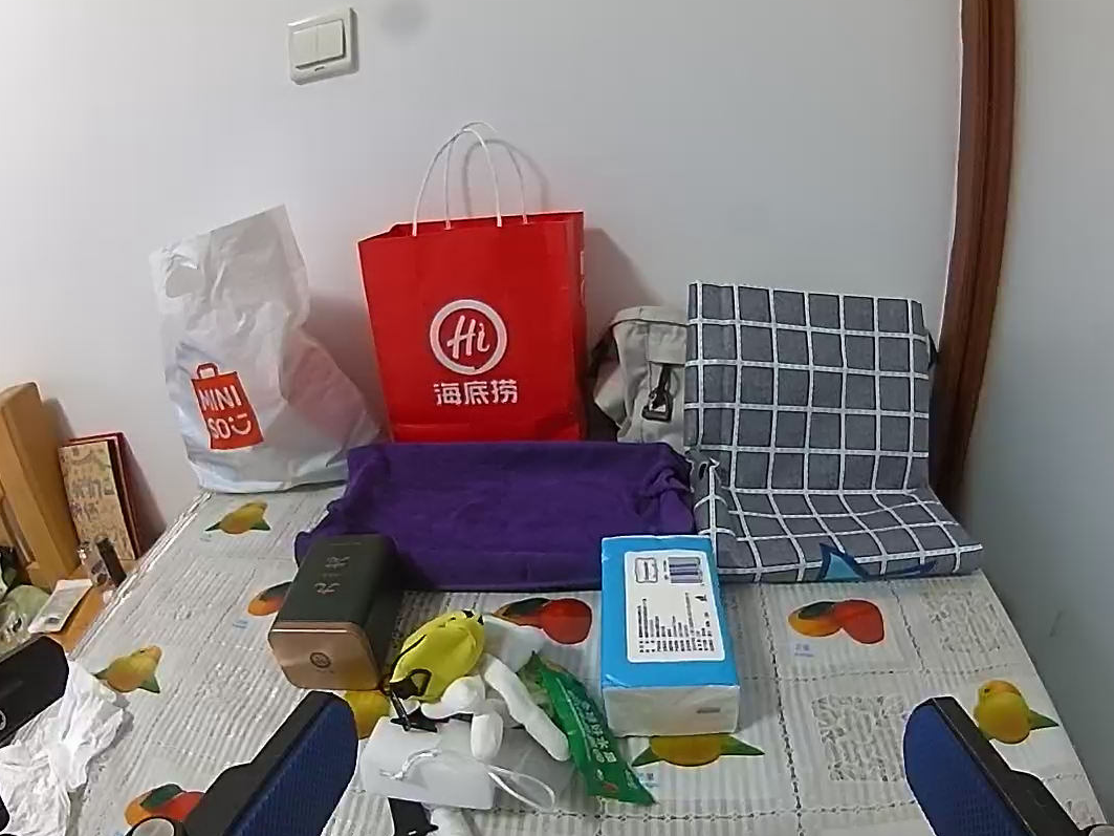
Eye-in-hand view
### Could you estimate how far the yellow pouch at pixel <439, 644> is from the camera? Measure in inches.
14.8 inches

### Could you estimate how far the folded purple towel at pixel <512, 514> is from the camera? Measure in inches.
25.5 inches

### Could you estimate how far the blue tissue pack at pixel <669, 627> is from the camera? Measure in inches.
17.2 inches

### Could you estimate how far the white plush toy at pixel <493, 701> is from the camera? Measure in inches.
14.8 inches

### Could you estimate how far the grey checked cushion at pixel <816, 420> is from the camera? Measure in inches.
25.4 inches

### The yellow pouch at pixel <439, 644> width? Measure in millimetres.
40 millimetres

